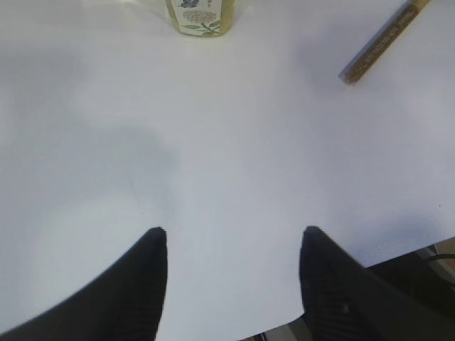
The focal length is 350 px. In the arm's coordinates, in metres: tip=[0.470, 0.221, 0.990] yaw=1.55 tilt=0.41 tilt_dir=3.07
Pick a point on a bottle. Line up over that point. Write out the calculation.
Bottle: pixel (201, 18)
Where the gripper would land: (225, 202)
Error right in the image ~ -0.022 m
Error up in the image ~ 0.159 m
Image right, in the arm's axes = (cos(yaw), sin(yaw)) = (cos(1.55), sin(1.55)) = (0.021, 1.000)
Image up, in the arm's axes = (-sin(yaw), cos(yaw)) = (-1.000, 0.021)
Move = error right * image right + error up * image up = -0.022 * (0.021, 1.000) + 0.159 * (-1.000, 0.021) = (-0.159, -0.019) m
New position = tip + move = (0.470, 0.221) + (-0.159, -0.019) = (0.311, 0.202) m
Distance to move = sqrt((-0.159)**2 + (-0.019)**2) = 0.160 m
Lined up already (within 0.02 m)? 0.160 >= 0.02, so no
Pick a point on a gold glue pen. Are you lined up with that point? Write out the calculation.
Gold glue pen: pixel (370, 53)
Where the gripper would land: (225, 202)
Error right in the image ~ 0.137 m
Error up in the image ~ 0.145 m
Image right, in the arm's axes = (cos(yaw), sin(yaw)) = (cos(1.55), sin(1.55)) = (0.021, 1.000)
Image up, in the arm's axes = (-sin(yaw), cos(yaw)) = (-1.000, 0.021)
Move = error right * image right + error up * image up = 0.137 * (0.021, 1.000) + 0.145 * (-1.000, 0.021) = (-0.142, 0.140) m
New position = tip + move = (0.470, 0.221) + (-0.142, 0.140) = (0.328, 0.361) m
Distance to move = sqrt((-0.142)**2 + 0.140**2) = 0.199 m
Lined up (within 0.02 m)? 0.199 >= 0.02, so no
